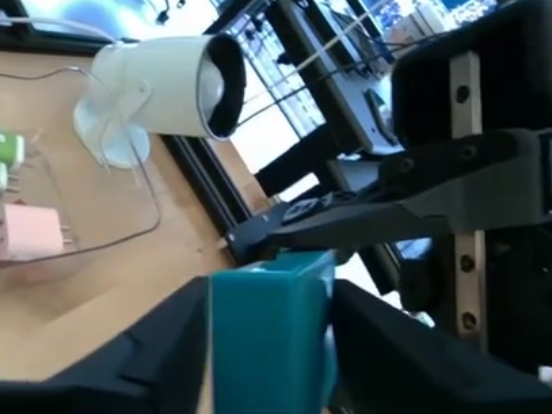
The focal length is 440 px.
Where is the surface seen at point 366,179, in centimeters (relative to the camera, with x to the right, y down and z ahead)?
(19.0, -5.7, 96.5)

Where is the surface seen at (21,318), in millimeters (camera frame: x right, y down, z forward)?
(-209, 91, 336)

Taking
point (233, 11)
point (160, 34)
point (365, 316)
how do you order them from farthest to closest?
1. point (160, 34)
2. point (233, 11)
3. point (365, 316)

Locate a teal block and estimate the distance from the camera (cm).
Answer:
[273, 365], 8.4 cm

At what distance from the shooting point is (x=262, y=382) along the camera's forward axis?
84 mm

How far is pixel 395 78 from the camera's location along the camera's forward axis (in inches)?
7.48

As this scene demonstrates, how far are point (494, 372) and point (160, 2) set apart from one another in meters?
3.119

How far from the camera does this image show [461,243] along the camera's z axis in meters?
0.165

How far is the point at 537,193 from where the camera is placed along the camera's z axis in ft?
0.464

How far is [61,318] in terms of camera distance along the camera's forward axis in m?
0.364

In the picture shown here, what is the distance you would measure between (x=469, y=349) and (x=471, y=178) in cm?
8.5

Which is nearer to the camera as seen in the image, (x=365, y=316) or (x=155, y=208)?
(x=365, y=316)

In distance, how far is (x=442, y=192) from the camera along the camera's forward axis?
5.62 inches

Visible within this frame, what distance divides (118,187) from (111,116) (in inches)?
3.32

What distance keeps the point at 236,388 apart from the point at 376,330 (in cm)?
2.9

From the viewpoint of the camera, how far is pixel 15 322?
331 millimetres

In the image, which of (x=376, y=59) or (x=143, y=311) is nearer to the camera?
(x=143, y=311)

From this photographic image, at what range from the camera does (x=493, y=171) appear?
0.472ft
